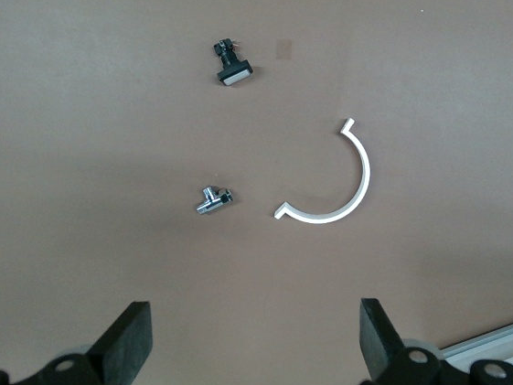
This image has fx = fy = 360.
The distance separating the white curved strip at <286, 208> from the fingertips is 40.6 cm.
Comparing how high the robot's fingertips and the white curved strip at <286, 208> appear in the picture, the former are lower.
